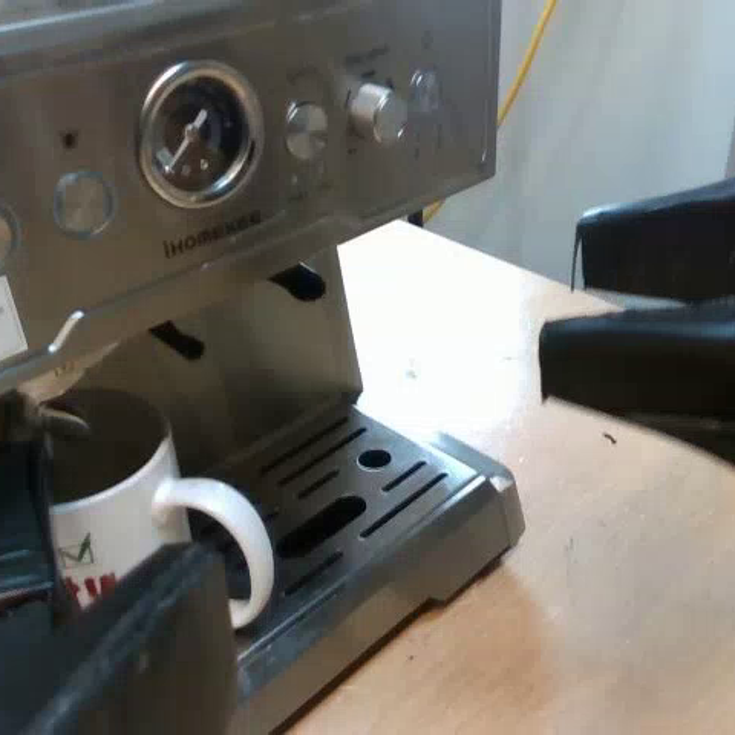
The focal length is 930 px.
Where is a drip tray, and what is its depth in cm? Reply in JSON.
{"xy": [383, 521], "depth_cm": 47.6}
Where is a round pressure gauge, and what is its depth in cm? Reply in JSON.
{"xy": [202, 114], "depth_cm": 29.3}
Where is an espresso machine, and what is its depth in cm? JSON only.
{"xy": [182, 153], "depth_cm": 29.3}
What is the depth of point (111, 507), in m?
0.353
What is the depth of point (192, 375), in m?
0.466
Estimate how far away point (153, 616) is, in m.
0.095
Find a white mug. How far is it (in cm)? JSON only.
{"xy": [121, 493], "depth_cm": 35.4}
